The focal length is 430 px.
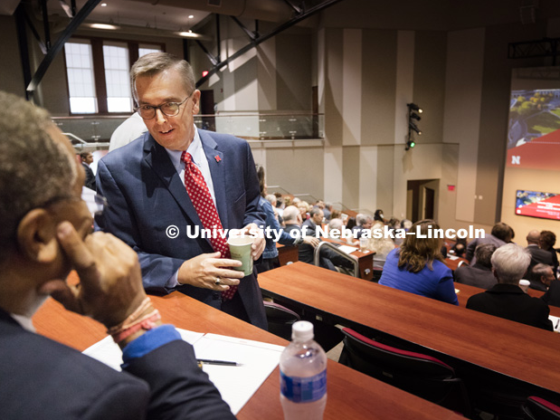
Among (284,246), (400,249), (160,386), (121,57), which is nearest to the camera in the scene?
(160,386)

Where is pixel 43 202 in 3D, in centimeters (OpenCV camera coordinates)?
(-29, -1, 55)

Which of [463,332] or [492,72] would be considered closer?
[463,332]

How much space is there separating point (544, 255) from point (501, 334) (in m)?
4.80

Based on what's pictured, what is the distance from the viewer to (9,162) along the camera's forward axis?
0.51m

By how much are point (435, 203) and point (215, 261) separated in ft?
41.7

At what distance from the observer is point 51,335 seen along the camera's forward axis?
4.11ft

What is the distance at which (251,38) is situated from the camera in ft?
37.9

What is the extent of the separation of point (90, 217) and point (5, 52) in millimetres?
13332

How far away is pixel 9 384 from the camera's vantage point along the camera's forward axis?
481mm

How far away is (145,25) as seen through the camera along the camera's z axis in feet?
42.2

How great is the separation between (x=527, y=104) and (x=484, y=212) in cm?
306

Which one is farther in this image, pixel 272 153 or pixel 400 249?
pixel 272 153

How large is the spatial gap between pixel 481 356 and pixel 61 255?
4.39 ft

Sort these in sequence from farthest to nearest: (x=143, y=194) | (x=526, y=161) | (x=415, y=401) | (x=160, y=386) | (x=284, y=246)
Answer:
(x=526, y=161) > (x=284, y=246) > (x=143, y=194) > (x=415, y=401) > (x=160, y=386)

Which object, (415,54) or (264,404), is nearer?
(264,404)

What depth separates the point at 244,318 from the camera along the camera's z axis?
5.17 feet

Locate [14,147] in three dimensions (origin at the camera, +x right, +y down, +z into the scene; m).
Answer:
(-0.31, -0.07, 0.52)

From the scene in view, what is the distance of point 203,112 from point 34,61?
4687 millimetres

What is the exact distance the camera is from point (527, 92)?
10221mm

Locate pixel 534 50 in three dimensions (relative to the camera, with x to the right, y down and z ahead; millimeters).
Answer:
(6349, -3982, 10298)

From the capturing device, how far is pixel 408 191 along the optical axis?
13.0 metres

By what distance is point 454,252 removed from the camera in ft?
24.0
